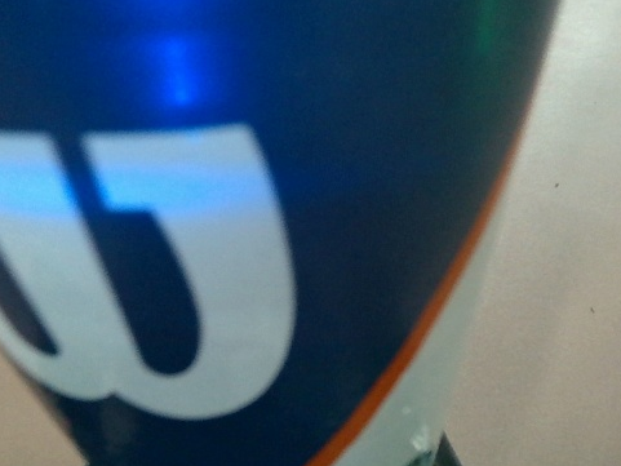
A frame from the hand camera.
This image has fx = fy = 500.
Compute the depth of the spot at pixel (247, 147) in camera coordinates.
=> Roughly 6.8 cm
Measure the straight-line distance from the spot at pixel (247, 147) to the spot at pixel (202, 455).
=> Roughly 5.5 cm
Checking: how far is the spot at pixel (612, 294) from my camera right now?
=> Roughly 28.1 cm
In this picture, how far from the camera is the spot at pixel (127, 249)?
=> Roughly 7.2 cm
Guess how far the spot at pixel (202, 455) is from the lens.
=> Roughly 8.6 cm
